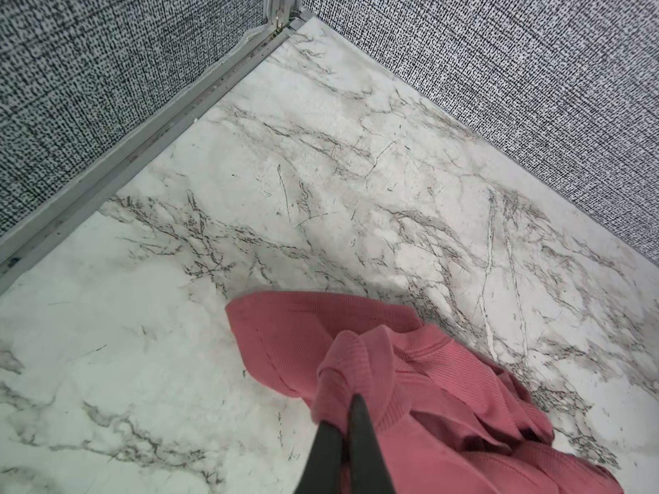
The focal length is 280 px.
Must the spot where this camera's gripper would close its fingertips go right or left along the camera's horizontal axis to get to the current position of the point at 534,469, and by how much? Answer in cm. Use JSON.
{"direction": "right", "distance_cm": 14.5}

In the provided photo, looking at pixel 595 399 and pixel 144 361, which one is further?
pixel 595 399

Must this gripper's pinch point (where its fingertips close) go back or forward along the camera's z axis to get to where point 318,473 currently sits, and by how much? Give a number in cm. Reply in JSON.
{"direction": "back", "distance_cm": 3.1}

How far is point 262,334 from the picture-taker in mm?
214

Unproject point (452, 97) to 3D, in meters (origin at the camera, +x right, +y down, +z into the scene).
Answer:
(0.191, -0.217, 0.426)

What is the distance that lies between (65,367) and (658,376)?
2.057 ft

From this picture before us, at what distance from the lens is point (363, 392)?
89mm

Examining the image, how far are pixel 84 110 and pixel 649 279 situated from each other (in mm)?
749

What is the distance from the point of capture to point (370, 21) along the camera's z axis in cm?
40.4

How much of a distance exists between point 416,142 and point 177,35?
11.58 inches

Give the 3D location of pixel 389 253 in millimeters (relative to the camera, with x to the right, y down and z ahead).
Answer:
(64, 7, 289)

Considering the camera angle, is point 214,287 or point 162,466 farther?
point 214,287

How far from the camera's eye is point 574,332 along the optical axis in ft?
1.06

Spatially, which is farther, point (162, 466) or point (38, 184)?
point (38, 184)

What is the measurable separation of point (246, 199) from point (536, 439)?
319mm

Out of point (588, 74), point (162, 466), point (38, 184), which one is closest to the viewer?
point (162, 466)

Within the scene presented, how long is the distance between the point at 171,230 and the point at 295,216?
107 millimetres

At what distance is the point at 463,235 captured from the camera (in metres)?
0.33

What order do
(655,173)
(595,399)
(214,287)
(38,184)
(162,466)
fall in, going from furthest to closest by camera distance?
(655,173) > (595,399) > (38,184) > (214,287) > (162,466)

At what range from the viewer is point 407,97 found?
393mm

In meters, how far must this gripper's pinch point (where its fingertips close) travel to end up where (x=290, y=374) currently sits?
0.12

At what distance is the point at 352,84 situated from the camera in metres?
0.37

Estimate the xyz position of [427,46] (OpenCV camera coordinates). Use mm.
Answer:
(141, -268, 395)

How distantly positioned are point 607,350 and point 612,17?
366 mm

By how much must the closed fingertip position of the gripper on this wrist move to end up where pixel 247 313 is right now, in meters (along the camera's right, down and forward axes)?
(-0.067, -0.004, 0.126)

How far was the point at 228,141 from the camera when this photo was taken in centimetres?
28.3

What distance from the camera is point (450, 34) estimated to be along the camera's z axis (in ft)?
1.23
